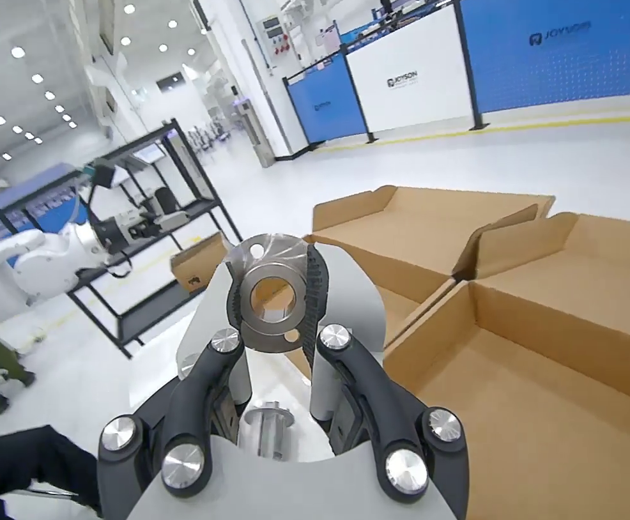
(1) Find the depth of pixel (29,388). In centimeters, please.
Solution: I'd estimate 204.4 cm.
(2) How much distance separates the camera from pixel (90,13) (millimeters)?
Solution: About 3637 mm.
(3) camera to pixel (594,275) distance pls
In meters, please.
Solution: 0.341 m from the camera.
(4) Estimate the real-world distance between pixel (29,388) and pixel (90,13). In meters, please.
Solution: They're about 4.499 m apart.
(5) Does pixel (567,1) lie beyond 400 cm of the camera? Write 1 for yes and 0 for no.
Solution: 0
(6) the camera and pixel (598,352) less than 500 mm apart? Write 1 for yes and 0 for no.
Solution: 1
